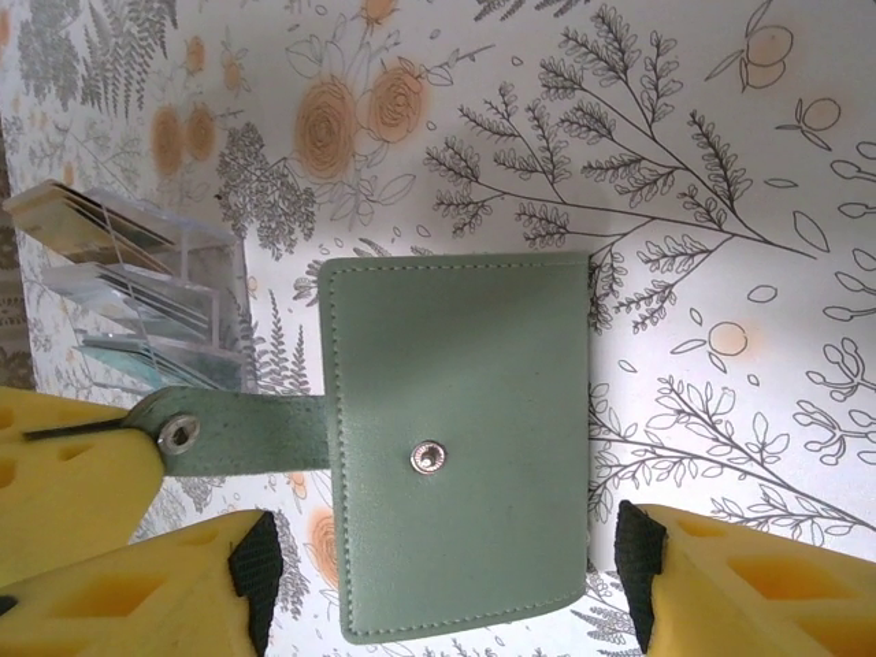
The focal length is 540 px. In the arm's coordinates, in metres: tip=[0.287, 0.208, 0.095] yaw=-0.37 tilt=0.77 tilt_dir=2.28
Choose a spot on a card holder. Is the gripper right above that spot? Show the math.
Card holder: at (459, 438)
Going straight down, the gripper lands at: (629, 424)
Gap right in the picture: about -0.030 m
Gap up in the picture: about 0.000 m
Picture right, in the arm's axes = (cos(yaw), sin(yaw)) = (cos(-0.37), sin(-0.37)) = (0.932, -0.362)
Picture up, in the arm's axes = (-sin(yaw), cos(yaw)) = (0.362, 0.932)
Move = gap right * picture right + gap up * picture up = -0.030 * (0.932, -0.362) + 0.000 * (0.362, 0.932) = (-0.028, 0.011) m
Goal = tip + move = (0.287, 0.208) + (-0.028, 0.011) = (0.259, 0.219) m
Distance to move = sqrt((-0.028)^2 + 0.011^2) = 0.030 m
Lined up (within 0.02 m)? 0.030 >= 0.02, so no
